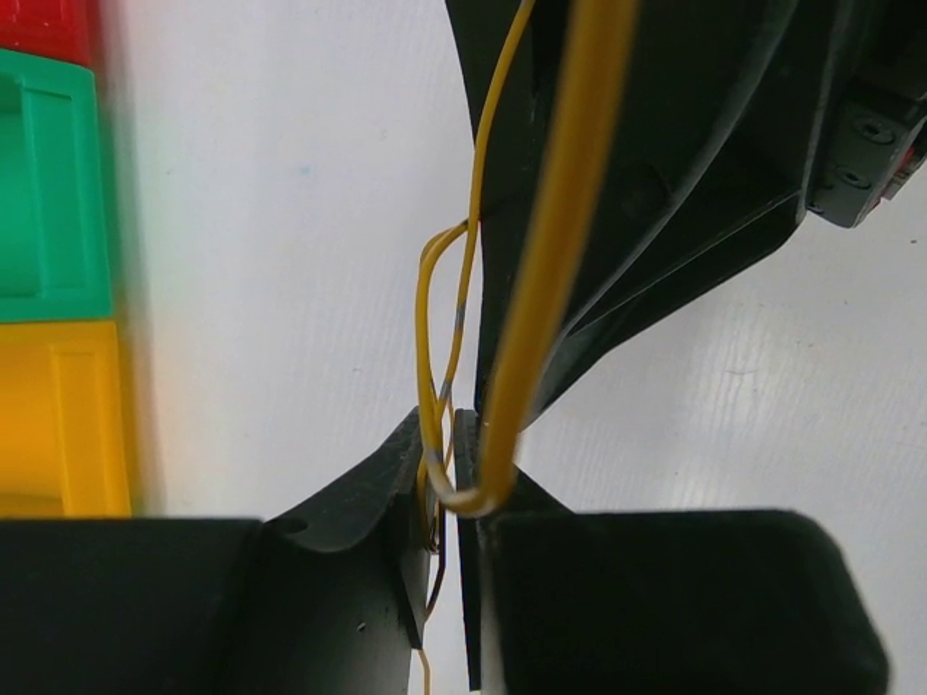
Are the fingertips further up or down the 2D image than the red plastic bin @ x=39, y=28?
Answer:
Down
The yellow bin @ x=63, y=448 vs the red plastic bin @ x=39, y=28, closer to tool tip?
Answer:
The yellow bin
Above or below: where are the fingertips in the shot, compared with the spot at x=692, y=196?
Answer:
Below
